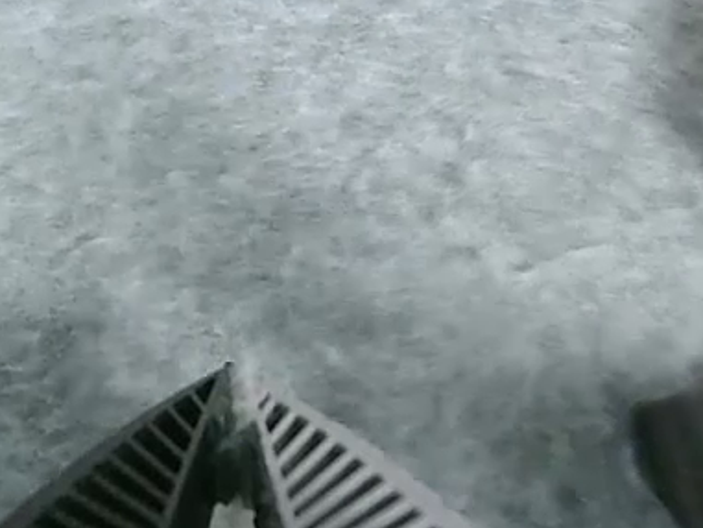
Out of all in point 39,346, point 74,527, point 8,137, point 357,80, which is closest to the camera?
point 74,527

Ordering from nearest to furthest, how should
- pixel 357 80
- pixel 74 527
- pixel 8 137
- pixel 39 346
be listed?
pixel 74 527
pixel 39 346
pixel 8 137
pixel 357 80

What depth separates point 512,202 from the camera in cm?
20.8

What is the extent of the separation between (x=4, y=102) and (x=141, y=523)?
0.14 m

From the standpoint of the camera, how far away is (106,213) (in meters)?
0.19

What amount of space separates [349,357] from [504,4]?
11.7cm

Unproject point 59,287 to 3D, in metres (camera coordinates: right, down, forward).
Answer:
(-0.064, 0.005, 0.179)

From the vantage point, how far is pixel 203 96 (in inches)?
8.22

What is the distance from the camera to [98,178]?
19.3 centimetres

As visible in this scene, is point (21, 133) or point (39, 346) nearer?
point (39, 346)

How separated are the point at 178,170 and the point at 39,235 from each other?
0.117 feet

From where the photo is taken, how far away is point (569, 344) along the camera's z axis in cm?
19.2

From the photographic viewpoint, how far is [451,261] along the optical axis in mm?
197

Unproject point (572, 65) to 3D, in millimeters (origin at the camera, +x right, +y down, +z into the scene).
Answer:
(59, -53, 232)

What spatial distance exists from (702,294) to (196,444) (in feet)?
0.45

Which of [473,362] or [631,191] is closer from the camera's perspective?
[473,362]

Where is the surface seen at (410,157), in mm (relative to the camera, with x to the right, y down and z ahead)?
(15, -26, 210)

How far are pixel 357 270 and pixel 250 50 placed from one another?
0.07m

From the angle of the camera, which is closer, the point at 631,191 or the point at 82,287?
the point at 82,287

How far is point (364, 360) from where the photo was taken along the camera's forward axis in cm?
18.2

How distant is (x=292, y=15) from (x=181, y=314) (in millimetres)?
93

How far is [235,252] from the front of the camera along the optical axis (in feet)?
0.62

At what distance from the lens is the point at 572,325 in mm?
194
